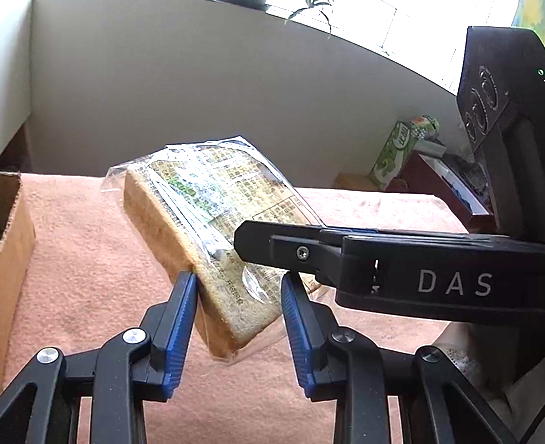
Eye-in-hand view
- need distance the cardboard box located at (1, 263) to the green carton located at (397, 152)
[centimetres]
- 104.6 cm.
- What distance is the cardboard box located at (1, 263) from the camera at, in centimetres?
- 12.7 cm.
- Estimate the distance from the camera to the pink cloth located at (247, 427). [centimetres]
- 16.3 cm.
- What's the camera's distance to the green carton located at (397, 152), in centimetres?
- 94.2 cm.
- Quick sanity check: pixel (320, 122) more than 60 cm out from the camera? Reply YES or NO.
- YES.
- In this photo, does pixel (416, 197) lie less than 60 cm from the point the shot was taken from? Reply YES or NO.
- YES.
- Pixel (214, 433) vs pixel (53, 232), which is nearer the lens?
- Pixel (214, 433).
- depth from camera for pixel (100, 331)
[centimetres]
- 17.5 cm.
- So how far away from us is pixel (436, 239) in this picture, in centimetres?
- 7.2 cm.
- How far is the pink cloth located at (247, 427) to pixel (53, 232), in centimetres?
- 22.6 cm.
